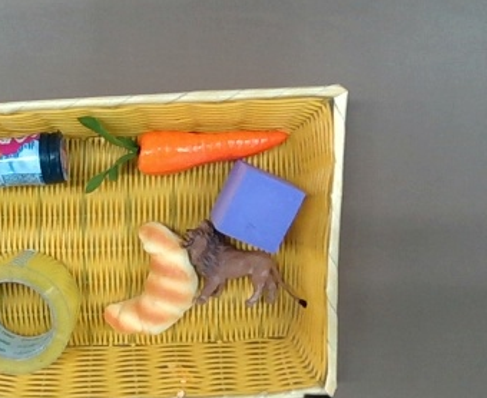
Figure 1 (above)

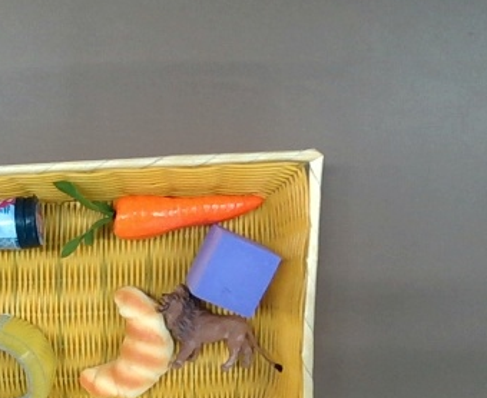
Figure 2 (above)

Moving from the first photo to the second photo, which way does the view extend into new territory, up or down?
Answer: up
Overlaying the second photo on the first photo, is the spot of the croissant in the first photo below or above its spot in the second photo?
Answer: above
